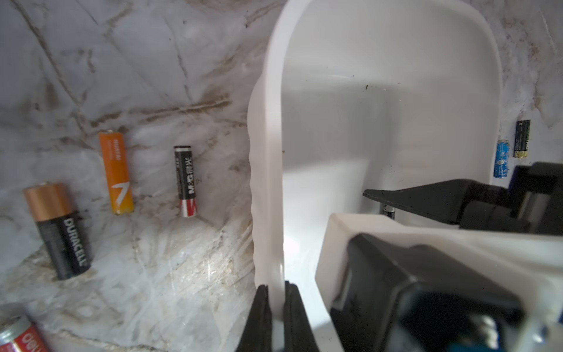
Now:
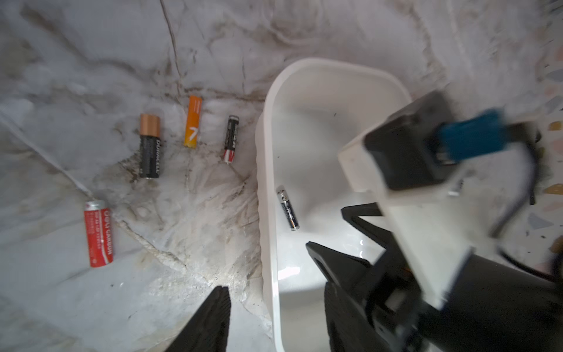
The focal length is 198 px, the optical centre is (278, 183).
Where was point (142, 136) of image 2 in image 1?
[40, 224]
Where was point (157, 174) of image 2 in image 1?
[83, 266]
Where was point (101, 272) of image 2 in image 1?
out of view
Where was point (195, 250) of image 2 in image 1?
[174, 331]
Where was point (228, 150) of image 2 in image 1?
[184, 200]
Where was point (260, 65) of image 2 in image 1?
[208, 46]
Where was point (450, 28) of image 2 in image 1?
out of view
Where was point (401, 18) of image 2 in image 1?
out of view
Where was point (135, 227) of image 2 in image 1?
[83, 332]
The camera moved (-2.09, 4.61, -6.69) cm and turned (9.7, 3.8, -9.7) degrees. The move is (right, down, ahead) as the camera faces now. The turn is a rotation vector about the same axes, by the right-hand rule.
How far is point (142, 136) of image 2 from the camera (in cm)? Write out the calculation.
Same point in image 1: (40, 224)
Lens distortion: small
Corrected for the turn = (40, 224) rotated by (-9.7, -3.8, 9.7) degrees = (-12, 218)
Shift in x = -12 - 142 = -154 px
Pixels from centre = -12 - 278 = -290 px
Depth = (focal length * move right - pixels from centre * move ahead) / shift = (198 * (-2.09) - (-290) * (-6.69)) / (-154) = (-413.82 - 1940.1) / (-154) = -2353.92 / (-154) = 15.3 cm
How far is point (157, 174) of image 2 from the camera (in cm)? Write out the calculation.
Same point in image 1: (83, 266)
Lens distortion: small
Corrected for the turn = (83, 266) rotated by (-9.7, -3.8, 9.7) degrees = (21, 275)
Shift in x = 21 - 157 = -136 px
Pixels from centre = 21 - 278 = -257 px
Depth = (focal length * move right - pixels from centre * move ahead) / shift = (198 * (-2.09) - (-257) * (-6.69)) / (-136) = (-413.82 - 1719.33) / (-136) = -2133.15 / (-136) = 15.7 cm
